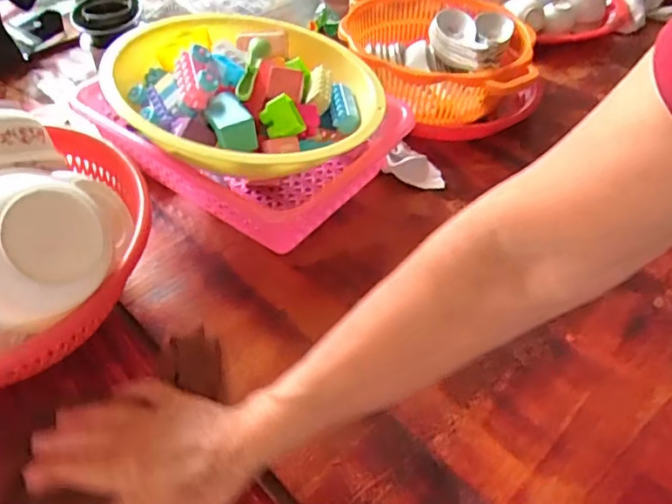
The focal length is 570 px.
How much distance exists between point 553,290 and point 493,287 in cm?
2.8

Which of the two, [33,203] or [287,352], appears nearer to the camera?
[33,203]

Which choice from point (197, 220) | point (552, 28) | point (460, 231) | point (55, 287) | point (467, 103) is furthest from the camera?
point (552, 28)

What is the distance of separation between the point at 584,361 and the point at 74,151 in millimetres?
463

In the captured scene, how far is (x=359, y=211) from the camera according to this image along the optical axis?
0.573 meters

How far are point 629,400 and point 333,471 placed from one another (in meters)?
0.234

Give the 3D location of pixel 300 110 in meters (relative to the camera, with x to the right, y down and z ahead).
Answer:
(-0.033, -0.128, 0.515)

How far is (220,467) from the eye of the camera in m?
0.335

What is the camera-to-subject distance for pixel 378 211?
576 millimetres

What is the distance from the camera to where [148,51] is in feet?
1.766

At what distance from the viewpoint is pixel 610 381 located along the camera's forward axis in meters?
0.458

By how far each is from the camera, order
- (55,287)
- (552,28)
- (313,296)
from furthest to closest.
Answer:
(552,28) → (313,296) → (55,287)

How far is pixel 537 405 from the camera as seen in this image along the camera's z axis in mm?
438

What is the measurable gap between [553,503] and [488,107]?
435 millimetres

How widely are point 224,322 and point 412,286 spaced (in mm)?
212

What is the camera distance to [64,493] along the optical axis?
336 mm

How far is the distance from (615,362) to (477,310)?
23.4 centimetres

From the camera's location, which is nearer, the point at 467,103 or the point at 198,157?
the point at 198,157

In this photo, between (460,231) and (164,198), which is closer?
(460,231)

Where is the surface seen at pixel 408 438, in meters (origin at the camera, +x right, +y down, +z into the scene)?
(0.051, 0.134, 0.413)

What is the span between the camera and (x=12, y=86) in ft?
2.278

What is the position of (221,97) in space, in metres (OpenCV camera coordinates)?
(-0.098, -0.131, 0.480)

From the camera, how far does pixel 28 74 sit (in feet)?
2.373
